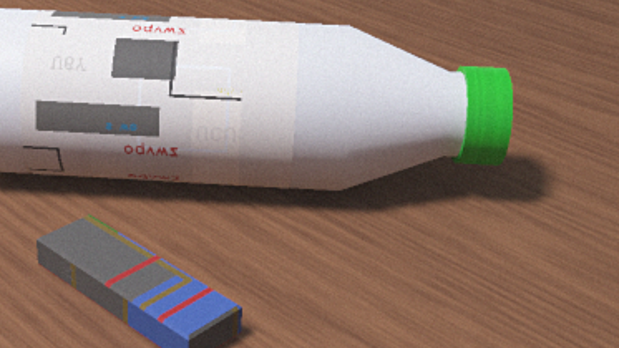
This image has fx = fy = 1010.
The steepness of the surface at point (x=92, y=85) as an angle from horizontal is 58 deg.
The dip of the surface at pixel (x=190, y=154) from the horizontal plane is 77 deg.
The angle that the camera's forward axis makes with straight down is 61 deg.
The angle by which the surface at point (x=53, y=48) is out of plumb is 56 deg.
